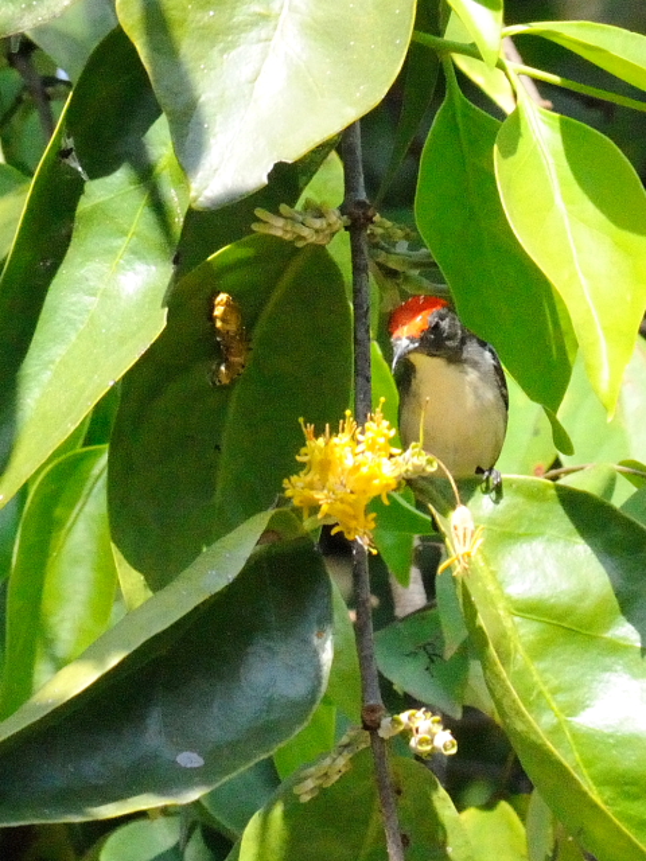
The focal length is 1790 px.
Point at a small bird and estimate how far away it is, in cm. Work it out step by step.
Pixel: (448, 388)
Edge pixels: (413, 296), (494, 487)
Size in pixels = √((494 - 413)² + (487 - 296)²) = 207 px
Actual size ≈ 6.3 cm
Depth = focal length · actual size / size in pixels = 1790 · 6.3 / 207 = 54.5 cm
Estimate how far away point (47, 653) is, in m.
0.376
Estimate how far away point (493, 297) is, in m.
0.347
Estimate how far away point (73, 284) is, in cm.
33.7
